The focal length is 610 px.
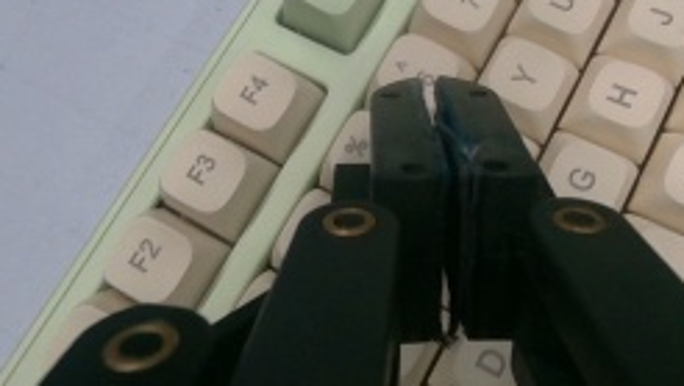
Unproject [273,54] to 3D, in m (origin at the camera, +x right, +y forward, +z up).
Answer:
(-0.015, 0.133, 0.031)

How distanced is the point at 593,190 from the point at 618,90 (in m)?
0.021

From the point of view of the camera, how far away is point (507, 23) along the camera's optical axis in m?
0.123

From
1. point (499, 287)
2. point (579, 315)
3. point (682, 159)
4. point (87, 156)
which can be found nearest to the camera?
point (579, 315)

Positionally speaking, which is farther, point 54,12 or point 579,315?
point 54,12

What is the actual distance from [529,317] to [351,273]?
2.8 centimetres

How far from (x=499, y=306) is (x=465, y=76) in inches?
2.09

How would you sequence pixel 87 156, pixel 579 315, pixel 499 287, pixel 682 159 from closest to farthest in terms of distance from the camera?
pixel 579 315
pixel 499 287
pixel 682 159
pixel 87 156

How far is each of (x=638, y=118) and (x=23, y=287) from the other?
15.6 centimetres

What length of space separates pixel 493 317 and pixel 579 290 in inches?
0.92

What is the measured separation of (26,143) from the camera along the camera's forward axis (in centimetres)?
18.1

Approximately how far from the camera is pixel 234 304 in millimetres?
118

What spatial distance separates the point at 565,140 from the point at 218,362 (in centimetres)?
7.9

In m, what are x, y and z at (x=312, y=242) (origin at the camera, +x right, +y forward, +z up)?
(-0.003, 0.074, -0.006)

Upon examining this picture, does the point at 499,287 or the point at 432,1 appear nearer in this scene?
the point at 499,287

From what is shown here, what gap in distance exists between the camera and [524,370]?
0.263 feet

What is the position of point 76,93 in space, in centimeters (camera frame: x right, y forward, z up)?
(-7.7, 18.2, 2.9)

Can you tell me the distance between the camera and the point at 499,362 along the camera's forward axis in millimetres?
104

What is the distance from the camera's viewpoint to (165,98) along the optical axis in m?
0.174

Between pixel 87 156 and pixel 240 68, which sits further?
pixel 87 156

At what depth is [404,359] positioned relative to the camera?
0.355 ft

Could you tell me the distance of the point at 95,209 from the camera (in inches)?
6.67

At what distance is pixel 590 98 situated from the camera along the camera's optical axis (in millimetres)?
113
